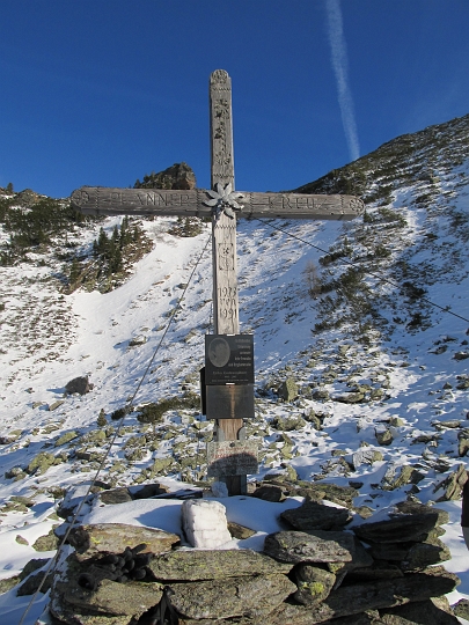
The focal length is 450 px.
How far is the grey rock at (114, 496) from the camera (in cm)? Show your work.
Endpoints: (100, 499), (130, 492)
Real span: about 36.9 cm
Span in pixels = sqrt((130 - 100)^2 + (499 - 492)^2) = 31 px
Distance = focal length * real span / span in pixels = 450 * 36.9 / 31 = 535.6 cm
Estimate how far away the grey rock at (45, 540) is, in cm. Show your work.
Endpoints: (35, 550), (58, 536)
Real span: about 32.7 cm
Span in pixels = sqrt((58 - 35)^2 + (550 - 536)^2) = 27 px
Distance = focal length * real span / span in pixels = 450 * 32.7 / 27 = 545.0 cm
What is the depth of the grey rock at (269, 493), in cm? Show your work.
Endpoints: (254, 491), (283, 497)
Real span: about 35.5 cm
Span in pixels = sqrt((283 - 254)^2 + (497 - 491)^2) = 30 px
Distance = focal length * real span / span in pixels = 450 * 35.5 / 30 = 532.5 cm
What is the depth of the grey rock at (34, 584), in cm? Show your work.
Endpoints: (18, 588), (51, 584)
Real span: about 32.5 cm
Span in pixels = sqrt((51 - 18)^2 + (588 - 584)^2) = 33 px
Distance = focal length * real span / span in pixels = 450 * 32.5 / 33 = 443.2 cm
